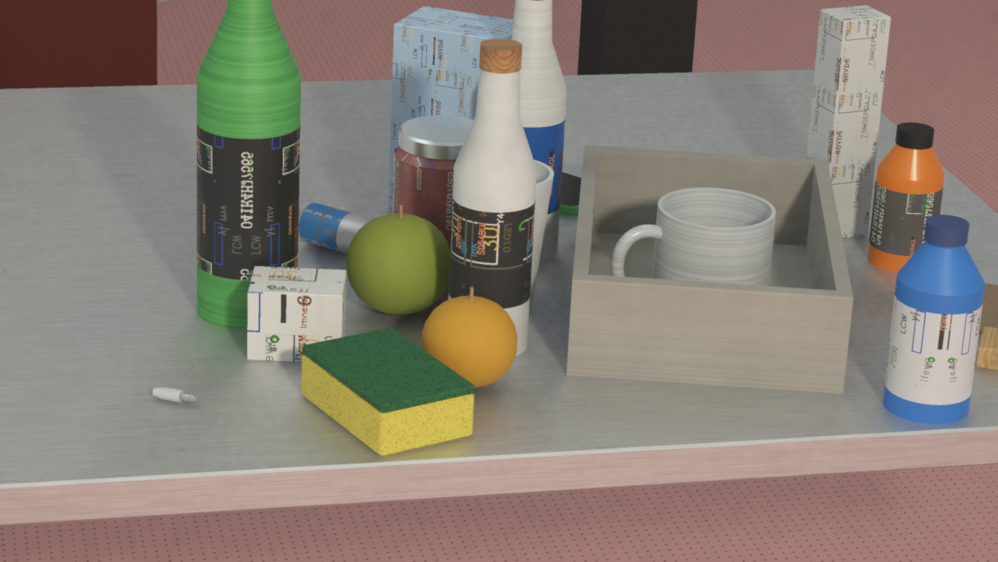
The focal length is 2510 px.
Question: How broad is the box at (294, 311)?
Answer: 0.07 m

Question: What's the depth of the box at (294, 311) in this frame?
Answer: 1.80 m

